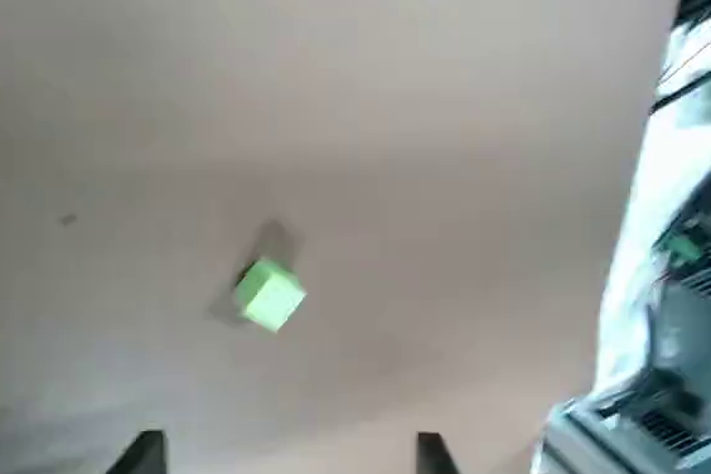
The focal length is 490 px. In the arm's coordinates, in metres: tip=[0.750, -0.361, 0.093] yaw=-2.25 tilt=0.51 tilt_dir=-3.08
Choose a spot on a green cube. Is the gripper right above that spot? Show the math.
Green cube: pixel (269, 294)
Going straight down, the gripper lands at: (239, 313)
Error right in the image ~ 0.011 m
Error up in the image ~ 0.019 m
Image right, in the arm's axes = (cos(yaw), sin(yaw)) = (cos(-2.25), sin(-2.25)) = (-0.628, -0.778)
Image up, in the arm's axes = (-sin(yaw), cos(yaw)) = (0.778, -0.628)
Move = error right * image right + error up * image up = 0.011 * (-0.628, -0.778) + 0.019 * (0.778, -0.628) = (0.008, -0.020) m
Goal = tip + move = (0.750, -0.361) + (0.008, -0.020) = (0.758, -0.381) m
Distance to move = sqrt(0.008**2 + (-0.020)**2) = 0.022 m
Lined up (within 0.02 m)? 0.022 >= 0.02, so no
